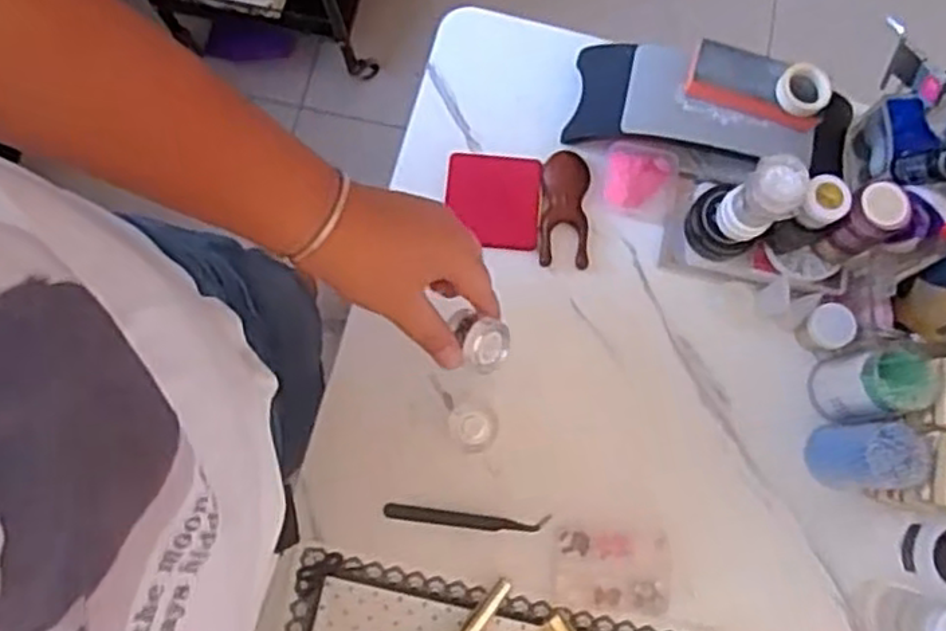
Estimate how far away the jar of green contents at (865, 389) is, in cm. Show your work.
Opposite edges: (808, 396), (939, 374)
Physical size across the view ≈ 9.0 cm
Size in the image = √((939 − 808)² + (396 − 374)²) = 133 px
Focal length ≈ 860 px
Depth = focal length × physical size ÷ size in the image = 860 × 9.0 ÷ 133 = 58.2 cm
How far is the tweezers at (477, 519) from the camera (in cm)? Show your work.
Opposite edges: (382, 512), (543, 526)
Physical size across the view ≈ 11.2 cm
Size in the image = √((543 − 382)² + (526 − 512)²) = 162 px
Depth = focal length × physical size ÷ size in the image = 860 × 11.2 ÷ 162 = 59.5 cm
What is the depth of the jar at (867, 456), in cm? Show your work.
Opposite edges: (803, 456), (933, 456)
Physical size across the view ≈ 8.7 cm
Size in the image = 933 − 803 = 130 px
Depth = focal length × physical size ÷ size in the image = 860 × 8.7 ÷ 130 = 57.6 cm
